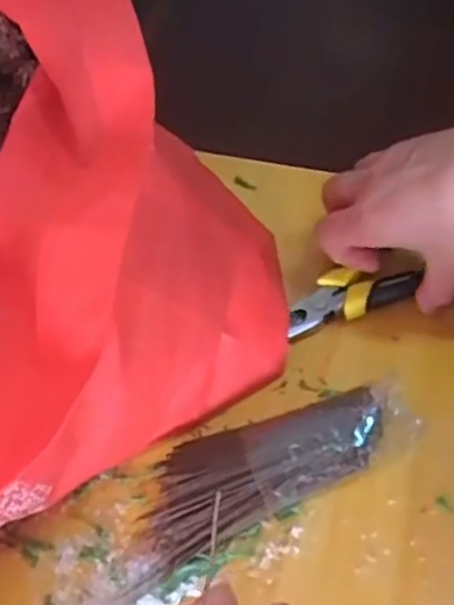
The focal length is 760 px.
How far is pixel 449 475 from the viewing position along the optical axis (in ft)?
1.25

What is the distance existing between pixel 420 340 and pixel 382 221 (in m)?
0.08

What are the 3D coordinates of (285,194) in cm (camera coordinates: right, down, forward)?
(3.9, -7.1, 49.3)

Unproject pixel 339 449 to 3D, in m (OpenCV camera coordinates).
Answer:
(0.054, 0.070, 0.372)

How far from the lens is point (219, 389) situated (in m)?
0.39

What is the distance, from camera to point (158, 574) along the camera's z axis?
0.36m

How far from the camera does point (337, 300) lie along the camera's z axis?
42.8 cm

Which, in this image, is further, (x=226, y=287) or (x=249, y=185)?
(x=249, y=185)

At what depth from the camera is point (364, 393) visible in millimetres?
392

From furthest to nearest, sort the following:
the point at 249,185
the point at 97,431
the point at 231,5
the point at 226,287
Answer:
the point at 231,5 > the point at 249,185 > the point at 226,287 > the point at 97,431

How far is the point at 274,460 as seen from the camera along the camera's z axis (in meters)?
0.37

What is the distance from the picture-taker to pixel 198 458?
1.240 feet

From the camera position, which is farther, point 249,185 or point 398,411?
point 249,185

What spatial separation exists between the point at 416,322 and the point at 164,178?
0.543 ft

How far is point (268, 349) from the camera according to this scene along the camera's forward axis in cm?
40.2

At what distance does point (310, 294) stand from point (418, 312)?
6.1cm

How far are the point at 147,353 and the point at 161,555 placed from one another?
3.82 inches

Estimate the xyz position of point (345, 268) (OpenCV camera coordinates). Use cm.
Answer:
(6.8, -2.0, 43.0)

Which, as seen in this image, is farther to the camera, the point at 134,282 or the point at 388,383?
the point at 388,383

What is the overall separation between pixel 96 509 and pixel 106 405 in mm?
78

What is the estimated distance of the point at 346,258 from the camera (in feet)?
1.38

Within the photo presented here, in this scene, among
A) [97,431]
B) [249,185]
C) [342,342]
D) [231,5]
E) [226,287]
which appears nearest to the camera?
[97,431]

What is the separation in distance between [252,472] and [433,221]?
15.2 cm
